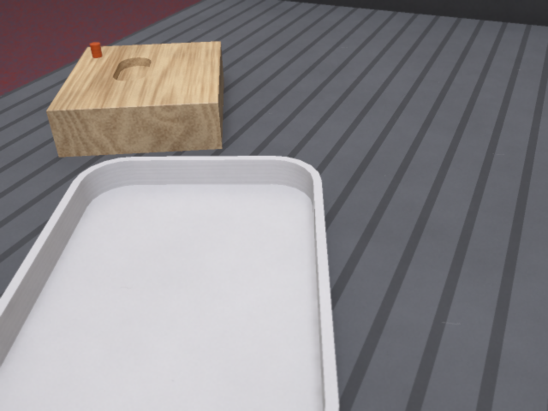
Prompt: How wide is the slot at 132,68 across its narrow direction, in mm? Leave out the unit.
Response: 24

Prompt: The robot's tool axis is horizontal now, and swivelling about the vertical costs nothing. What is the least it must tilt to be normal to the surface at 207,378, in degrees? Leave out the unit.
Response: 90

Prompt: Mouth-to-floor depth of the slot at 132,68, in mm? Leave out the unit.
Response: 7

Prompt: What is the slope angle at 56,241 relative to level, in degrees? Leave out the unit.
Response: 90

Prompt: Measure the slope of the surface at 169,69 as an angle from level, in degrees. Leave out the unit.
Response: 0

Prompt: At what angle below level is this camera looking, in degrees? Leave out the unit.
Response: 34

